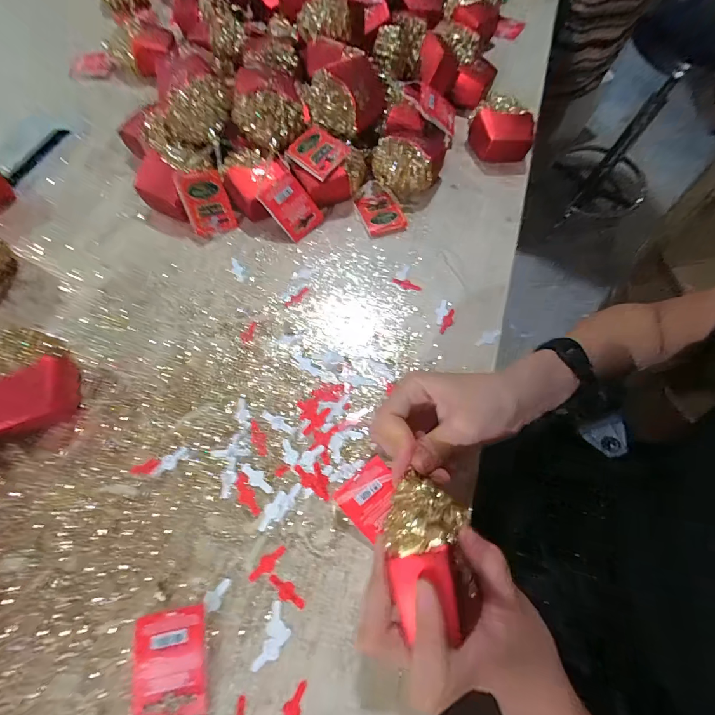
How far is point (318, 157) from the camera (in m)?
0.37
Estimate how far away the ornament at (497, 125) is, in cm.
44.2
